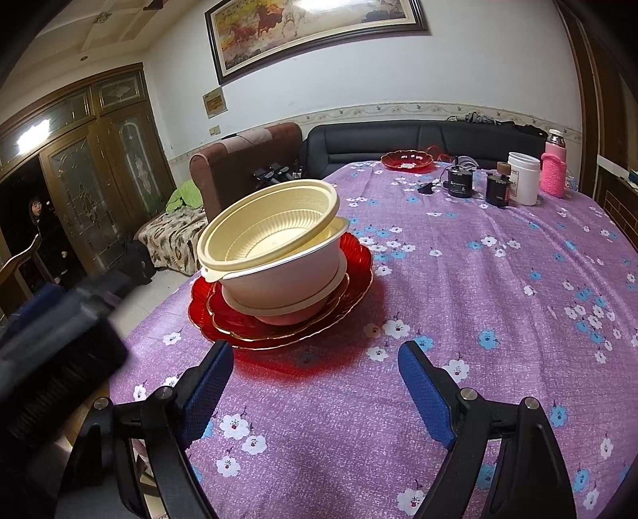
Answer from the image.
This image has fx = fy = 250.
**Question:** For this image, determine the depth of the cream bowl at pixel 278,279.
**Answer:** 183 mm

**Question:** Tell me how far into the scene pixel 120,231 sits, measured from the camera.
**Answer:** 2252 mm

**Question:** Need depth of the dark sofa at pixel 419,139 from the camera.
**Answer:** 1267 mm

**Question:** Is the distance from the camera to the top bowl at pixel 271,223 greater than the distance to the brown armchair at pixel 247,163? Return a boolean.
**Answer:** False

**Question:** What's the camera depth reading for the purple flowered tablecloth at pixel 458,279?
**Answer:** 261 mm

